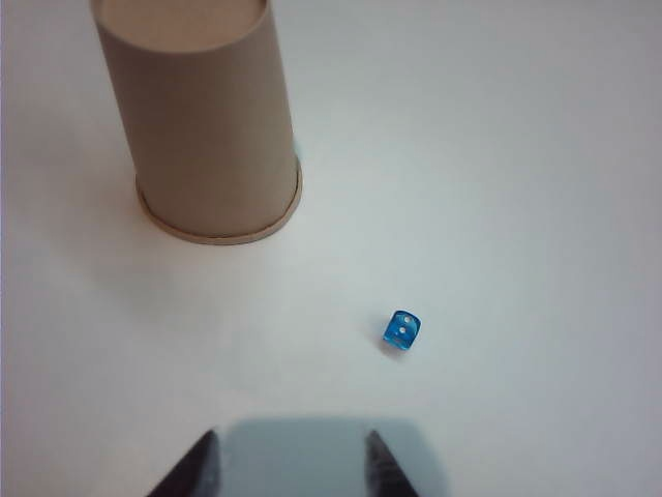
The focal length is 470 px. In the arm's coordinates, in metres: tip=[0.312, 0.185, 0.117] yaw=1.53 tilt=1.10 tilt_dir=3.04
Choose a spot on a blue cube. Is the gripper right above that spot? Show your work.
Blue cube: at (403, 328)
Where the gripper would land: (283, 474)
Offset right in the image: about 0.043 m
Offset up in the image: about 0.052 m
Image right, in the arm's axes = (cos(yaw), sin(yaw)) = (cos(1.53), sin(1.53)) = (0.041, 0.999)
Image up, in the arm's axes = (-sin(yaw), cos(yaw)) = (-0.999, 0.041)
Move = offset right * image right + offset up * image up = 0.043 * (0.041, 0.999) + 0.052 * (-0.999, 0.041) = (-0.050, 0.045) m
Target = tip + move = (0.312, 0.185) + (-0.050, 0.045) = (0.262, 0.230) m
Length of the move = sqrt((-0.050)^2 + 0.045^2) = 0.067 m
Lined up (within 0.02 m)? 0.067 >= 0.02, so no
